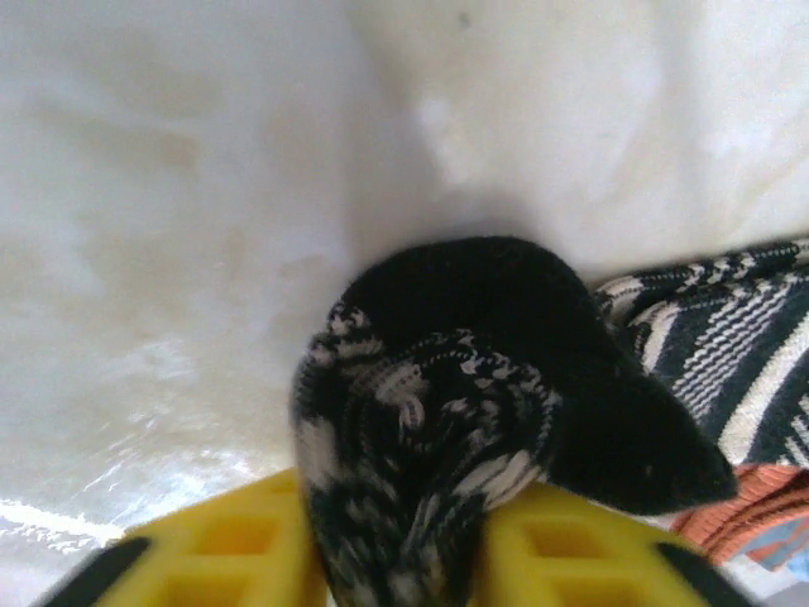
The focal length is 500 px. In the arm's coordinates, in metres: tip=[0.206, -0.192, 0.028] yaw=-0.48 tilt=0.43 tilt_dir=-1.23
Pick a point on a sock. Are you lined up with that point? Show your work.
Sock: at (464, 376)
Where the gripper would land: (374, 415)
Offset right in the picture ≈ 0.009 m
Offset up in the picture ≈ 0.030 m
Picture right, in the arm's axes = (cos(yaw), sin(yaw)) = (cos(-0.48), sin(-0.48)) = (0.887, -0.462)
Picture up, in the arm's axes = (-sin(yaw), cos(yaw)) = (0.462, 0.887)
Move = offset right × picture right + offset up × picture up = 0.009 × (0.887, -0.462) + 0.030 × (0.462, 0.887) = (0.022, 0.022) m
Target = tip + move = (0.206, -0.192) + (0.022, 0.022) = (0.228, -0.170) m
Distance to move = √(0.022² + 0.022²) = 0.031 m
Lined up (within 0.02 m)? 0.031 ≥ 0.02, so no
